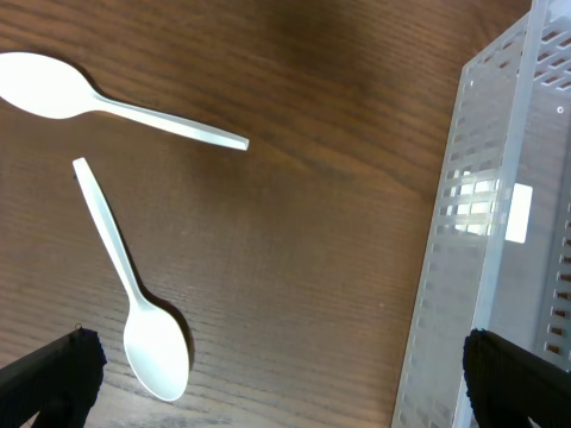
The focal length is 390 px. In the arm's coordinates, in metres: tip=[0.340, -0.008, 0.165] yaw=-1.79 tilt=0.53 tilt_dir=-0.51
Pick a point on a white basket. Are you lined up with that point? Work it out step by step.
White basket: at (539, 271)
Going straight down, the gripper lands at: (233, 275)
Error right in the image: about 0.239 m
Error up in the image: about 0.002 m
Image right, in the arm's axes = (cos(yaw), sin(yaw)) = (cos(-1.79), sin(-1.79)) = (-0.217, -0.976)
Image up, in the arm's axes = (-sin(yaw), cos(yaw)) = (0.976, -0.217)
Move = error right * image right + error up * image up = 0.239 * (-0.217, -0.976) + 0.002 * (0.976, -0.217) = (-0.050, -0.234) m
Goal = tip + move = (0.340, -0.008) + (-0.050, -0.234) = (0.290, -0.242) m
Length of the move = sqrt((-0.050)^2 + (-0.234)^2) = 0.239 m
Lined up (within 0.02 m)? 0.239 >= 0.02, so no
